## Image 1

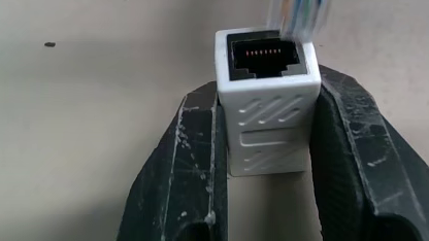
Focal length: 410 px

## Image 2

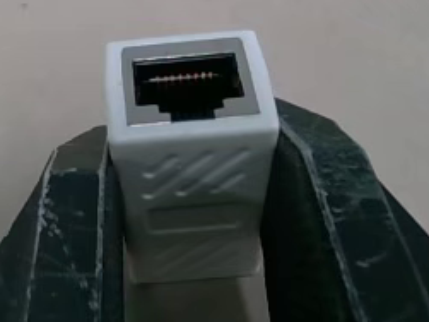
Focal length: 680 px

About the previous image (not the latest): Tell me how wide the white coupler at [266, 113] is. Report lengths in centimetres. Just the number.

1.9

